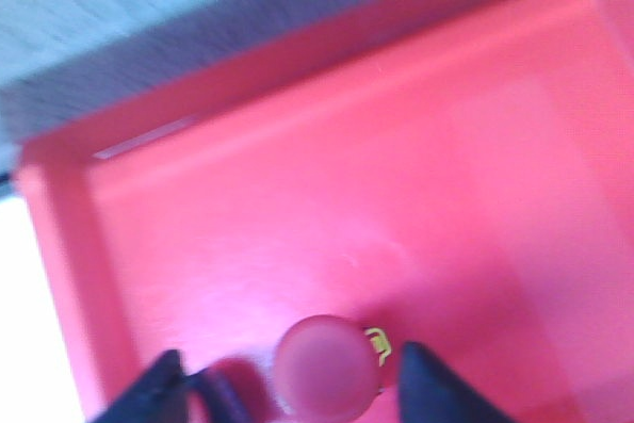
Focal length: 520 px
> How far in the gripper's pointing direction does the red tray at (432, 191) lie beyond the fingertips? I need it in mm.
160
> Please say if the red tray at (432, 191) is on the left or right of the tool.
right
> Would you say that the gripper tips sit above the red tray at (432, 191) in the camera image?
no
